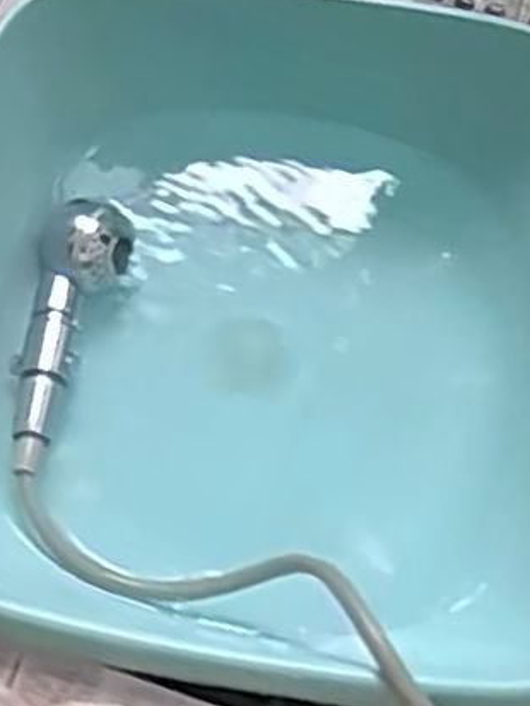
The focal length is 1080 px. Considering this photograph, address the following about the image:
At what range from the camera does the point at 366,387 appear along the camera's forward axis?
572 mm

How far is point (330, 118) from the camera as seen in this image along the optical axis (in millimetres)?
592

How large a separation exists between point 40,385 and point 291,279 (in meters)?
0.15

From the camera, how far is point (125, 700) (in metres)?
0.42

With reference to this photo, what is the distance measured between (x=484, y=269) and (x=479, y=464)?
9.9 centimetres

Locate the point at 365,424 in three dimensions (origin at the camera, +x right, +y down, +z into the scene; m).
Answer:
(0.050, 0.034, 0.567)

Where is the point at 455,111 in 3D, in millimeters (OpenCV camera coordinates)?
(100, -126, 561)

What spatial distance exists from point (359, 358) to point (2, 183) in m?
0.21

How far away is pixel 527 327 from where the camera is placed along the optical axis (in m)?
0.56

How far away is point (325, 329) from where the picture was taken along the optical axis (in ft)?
1.91

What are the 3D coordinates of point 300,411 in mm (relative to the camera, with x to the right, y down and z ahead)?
(17, 28, 570)

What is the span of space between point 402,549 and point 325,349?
0.10 metres

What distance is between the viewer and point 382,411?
1.864 ft

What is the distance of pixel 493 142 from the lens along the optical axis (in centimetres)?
55.8

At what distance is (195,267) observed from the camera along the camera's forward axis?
1.890ft

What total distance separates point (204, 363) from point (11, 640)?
18.9 cm

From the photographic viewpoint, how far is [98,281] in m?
0.56
